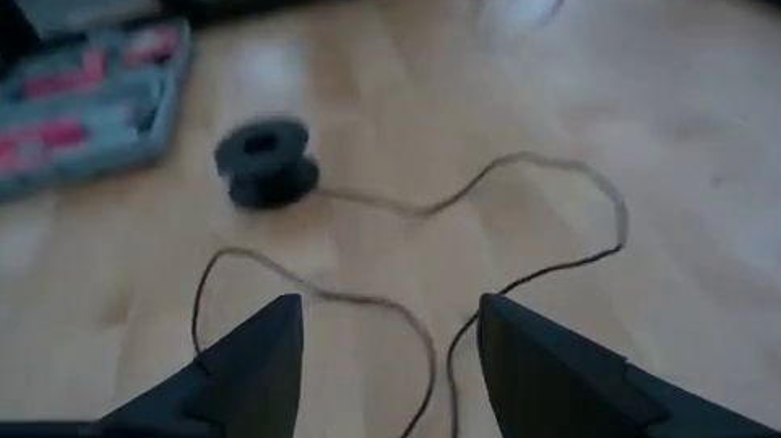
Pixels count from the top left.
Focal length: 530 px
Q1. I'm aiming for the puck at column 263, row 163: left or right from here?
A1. Left

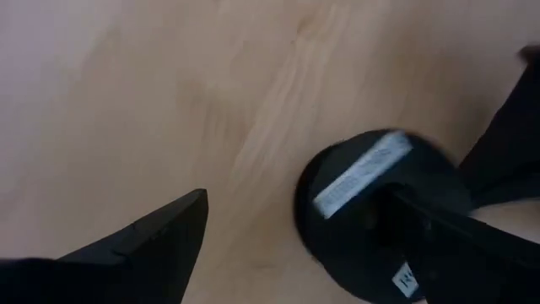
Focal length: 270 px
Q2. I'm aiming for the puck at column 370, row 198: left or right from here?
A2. Right

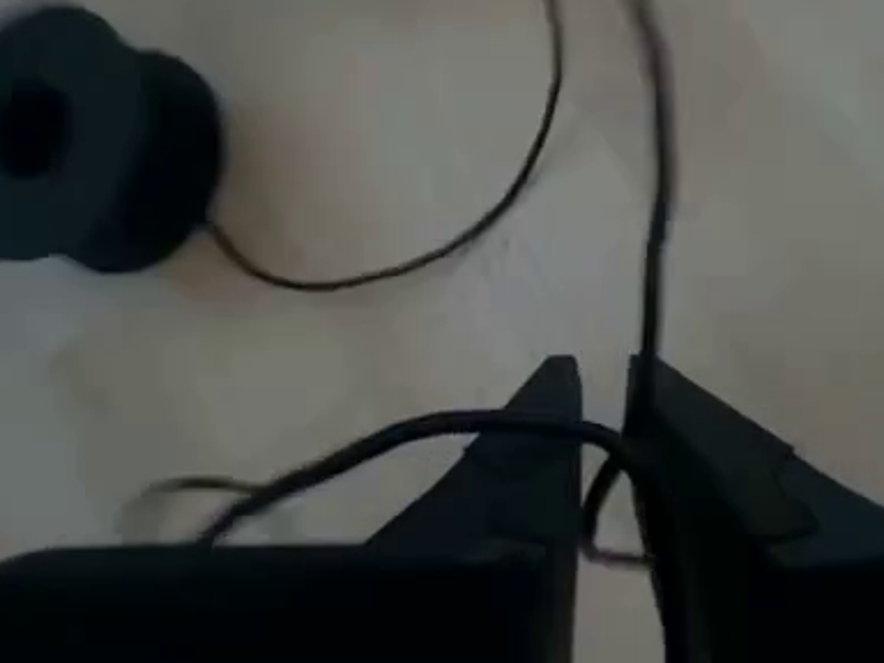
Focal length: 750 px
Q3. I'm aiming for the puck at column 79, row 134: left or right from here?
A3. Left

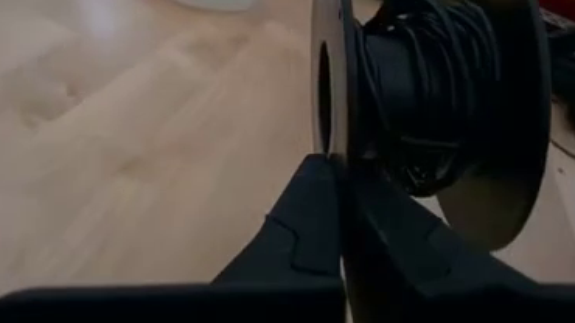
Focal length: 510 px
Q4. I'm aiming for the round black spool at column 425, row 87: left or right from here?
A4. Right

